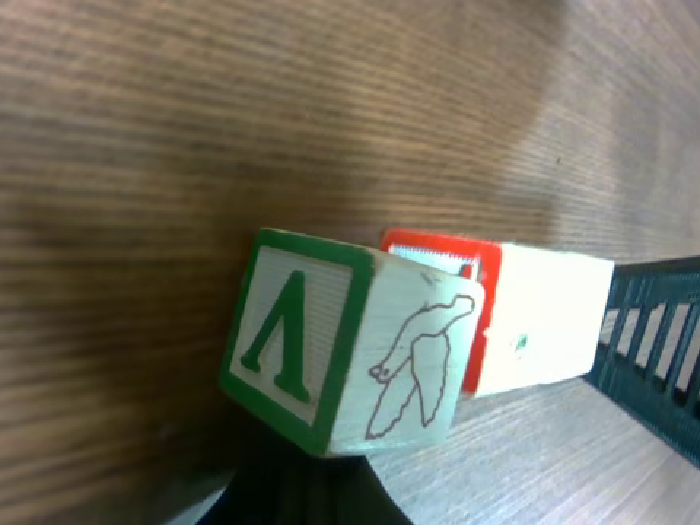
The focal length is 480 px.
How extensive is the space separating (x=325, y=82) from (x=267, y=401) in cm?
5.9

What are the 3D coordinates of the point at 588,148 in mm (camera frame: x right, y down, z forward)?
(87, -42, 181)

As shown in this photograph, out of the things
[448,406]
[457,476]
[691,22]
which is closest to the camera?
[448,406]

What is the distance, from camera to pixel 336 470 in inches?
2.63

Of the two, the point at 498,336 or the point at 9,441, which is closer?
the point at 9,441

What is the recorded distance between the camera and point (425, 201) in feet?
0.388

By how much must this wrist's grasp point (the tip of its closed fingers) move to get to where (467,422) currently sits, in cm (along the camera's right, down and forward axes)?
(4.6, 1.7, 5.9)

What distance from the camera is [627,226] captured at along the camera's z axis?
0.746 feet

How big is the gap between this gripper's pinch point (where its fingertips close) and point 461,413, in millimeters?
71

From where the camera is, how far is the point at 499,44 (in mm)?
129

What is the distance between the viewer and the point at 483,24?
123mm

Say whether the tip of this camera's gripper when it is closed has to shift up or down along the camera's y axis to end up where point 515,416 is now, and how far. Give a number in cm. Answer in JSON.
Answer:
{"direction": "down", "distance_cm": 2.2}

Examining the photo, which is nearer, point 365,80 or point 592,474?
point 365,80

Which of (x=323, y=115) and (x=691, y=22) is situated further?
(x=691, y=22)

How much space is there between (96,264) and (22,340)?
0.014m

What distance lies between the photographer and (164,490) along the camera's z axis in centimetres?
8.0

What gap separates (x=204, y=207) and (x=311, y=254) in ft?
0.067

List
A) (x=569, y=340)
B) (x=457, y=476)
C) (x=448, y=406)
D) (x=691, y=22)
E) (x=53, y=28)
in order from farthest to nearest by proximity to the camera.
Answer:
(x=691, y=22)
(x=457, y=476)
(x=569, y=340)
(x=448, y=406)
(x=53, y=28)

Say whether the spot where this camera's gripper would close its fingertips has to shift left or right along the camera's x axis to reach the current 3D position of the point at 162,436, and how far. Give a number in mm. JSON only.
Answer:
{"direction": "left", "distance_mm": 23}

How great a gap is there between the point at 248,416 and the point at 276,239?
0.122ft

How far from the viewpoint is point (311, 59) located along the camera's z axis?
87 millimetres

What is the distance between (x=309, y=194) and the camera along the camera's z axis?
9.2 centimetres

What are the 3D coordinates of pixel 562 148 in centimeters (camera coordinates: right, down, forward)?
(7.1, -3.9, 16.6)

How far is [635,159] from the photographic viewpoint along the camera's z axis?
0.219m

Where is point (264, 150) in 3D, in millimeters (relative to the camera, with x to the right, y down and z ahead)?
(-15, -20, 83)

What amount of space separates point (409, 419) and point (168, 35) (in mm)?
69
